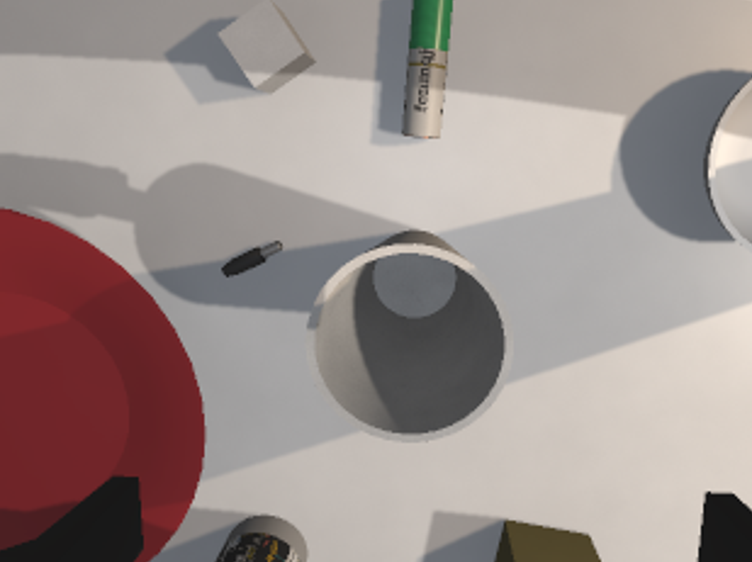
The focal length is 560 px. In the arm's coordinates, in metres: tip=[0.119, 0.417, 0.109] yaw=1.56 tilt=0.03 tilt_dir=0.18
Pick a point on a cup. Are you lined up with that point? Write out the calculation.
Cup: at (410, 339)
Where the gripper would land: (422, 283)
Error right in the image ≈ -0.006 m
Error up in the image ≈ -0.021 m
Image right, in the arm's axes = (cos(yaw), sin(yaw)) = (cos(1.56), sin(1.56)) = (0.011, 1.000)
Image up, in the arm's axes = (-sin(yaw), cos(yaw)) = (-1.000, 0.011)
Move = error right × image right + error up × image up = -0.006 × (0.011, 1.000) + (-0.021) × (-1.000, 0.011) = (0.021, -0.006) m
Target = tip + move = (0.119, 0.417) + (0.021, -0.006) = (0.140, 0.411) m
Distance to move = √(0.021² + (-0.006)²) = 0.022 m
Lined up (within 0.02 m)? 0.022 ≥ 0.02, so no
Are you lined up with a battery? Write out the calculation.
Battery: at (427, 62)
Where the gripper would land: (422, 283)
Error right in the image ≈ 0.000 m
Error up in the image ≈ 0.105 m
Image right, in the arm's axes = (cos(yaw), sin(yaw)) = (cos(1.56), sin(1.56)) = (0.011, 1.000)
Image up, in the arm's axes = (-sin(yaw), cos(yaw)) = (-1.000, 0.011)
Move = error right × image right + error up × image up = 0.000 × (0.011, 1.000) + 0.105 × (-1.000, 0.011) = (-0.105, 0.001) m
Target = tip + move = (0.119, 0.417) + (-0.105, 0.001) = (0.014, 0.418) m
Distance to move = √((-0.105)² + 0.001²) = 0.105 m
Lined up (within 0.02 m)? 0.105 ≥ 0.02, so no
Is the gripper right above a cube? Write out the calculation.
Cube: at (266, 47)
Where the gripper would land: (422, 283)
Error right in the image ≈ -0.069 m
Error up in the image ≈ 0.108 m
Image right, in the arm's axes = (cos(yaw), sin(yaw)) = (cos(1.56), sin(1.56)) = (0.011, 1.000)
Image up, in the arm's axes = (-sin(yaw), cos(yaw)) = (-1.000, 0.011)
Move = error right × image right + error up × image up = -0.069 × (0.011, 1.000) + 0.108 × (-1.000, 0.011) = (-0.109, -0.068) m
Target = tip + move = (0.119, 0.417) + (-0.109, -0.068) = (0.010, 0.349) m
Distance to move = √((-0.109)² + (-0.068)²) = 0.128 m
Lined up (within 0.02 m)? 0.128 ≥ 0.02, so no
